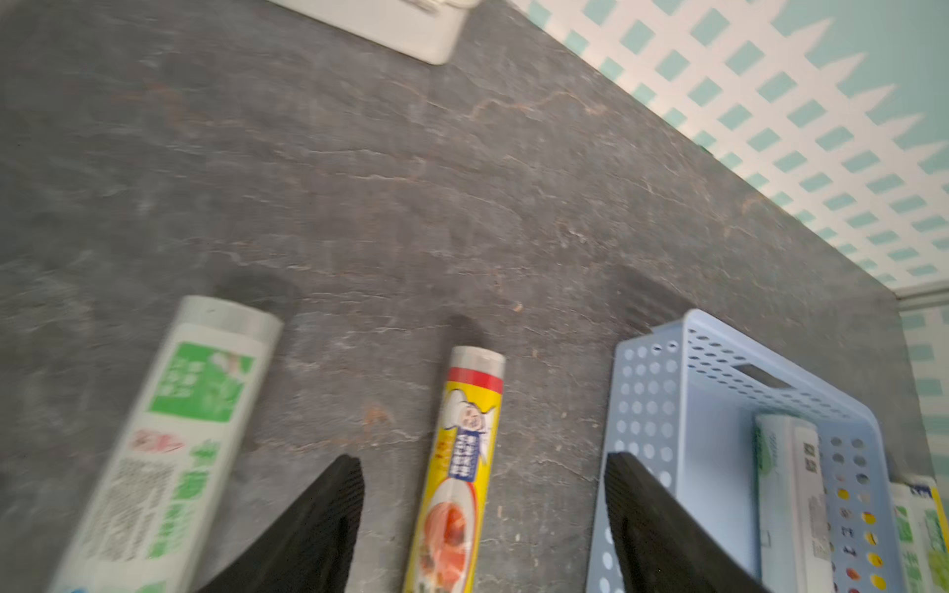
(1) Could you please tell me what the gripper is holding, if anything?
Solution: Nothing, the jaws are open
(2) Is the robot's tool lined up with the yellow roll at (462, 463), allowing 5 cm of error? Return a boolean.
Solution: false
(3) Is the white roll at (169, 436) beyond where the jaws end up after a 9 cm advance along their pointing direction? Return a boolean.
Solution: false
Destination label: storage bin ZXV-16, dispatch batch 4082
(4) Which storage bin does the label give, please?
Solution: ZXV-16
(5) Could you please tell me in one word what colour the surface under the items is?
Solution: Grey
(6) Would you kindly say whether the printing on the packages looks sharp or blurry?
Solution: Rather blurry
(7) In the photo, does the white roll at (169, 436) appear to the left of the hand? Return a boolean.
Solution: true
